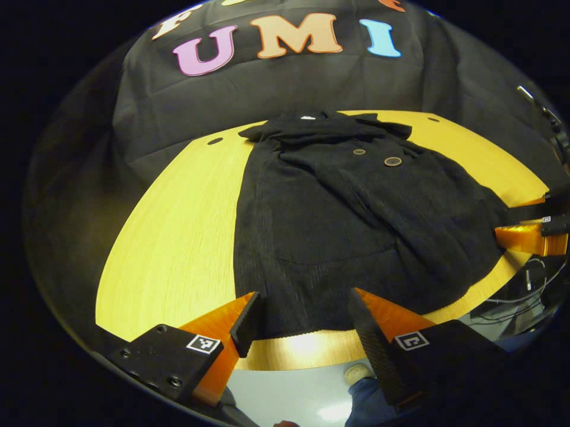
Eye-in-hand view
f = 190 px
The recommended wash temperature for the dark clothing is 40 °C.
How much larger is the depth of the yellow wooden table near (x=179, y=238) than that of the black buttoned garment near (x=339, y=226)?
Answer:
About 1.6 inches
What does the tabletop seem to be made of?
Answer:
It seems to be made of wood.
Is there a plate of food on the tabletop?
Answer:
No, there is no plate of food on it.
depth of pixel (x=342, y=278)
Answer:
About 5.3 inches
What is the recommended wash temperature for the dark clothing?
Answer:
40 °C
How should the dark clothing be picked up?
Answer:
Pinch a fabric edge and lift gently.
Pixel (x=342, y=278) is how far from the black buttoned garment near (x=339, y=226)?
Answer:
About 2.3 inches
